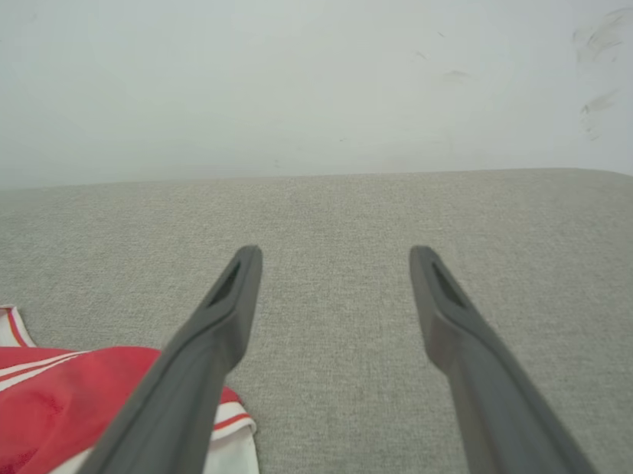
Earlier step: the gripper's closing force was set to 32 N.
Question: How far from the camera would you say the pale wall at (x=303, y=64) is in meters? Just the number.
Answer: 0.517

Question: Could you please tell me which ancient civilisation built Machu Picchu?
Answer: The Inca

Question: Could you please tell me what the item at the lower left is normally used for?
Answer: Wearing as clothing

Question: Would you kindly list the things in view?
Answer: A red and white piece of fabric, a grey textured surface, a pale wall and two grey gripper fingers are in view.

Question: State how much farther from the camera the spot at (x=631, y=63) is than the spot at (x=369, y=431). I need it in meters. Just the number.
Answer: 0.286

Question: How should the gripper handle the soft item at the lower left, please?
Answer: Pinch a fold of the fabric gently and lift it slowly so it doesn't snag.

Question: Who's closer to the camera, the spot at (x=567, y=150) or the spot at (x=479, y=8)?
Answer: spot at (x=479, y=8)

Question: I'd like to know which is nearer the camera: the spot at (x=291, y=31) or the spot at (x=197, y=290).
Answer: spot at (x=197, y=290)

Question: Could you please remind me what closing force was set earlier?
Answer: 32 N

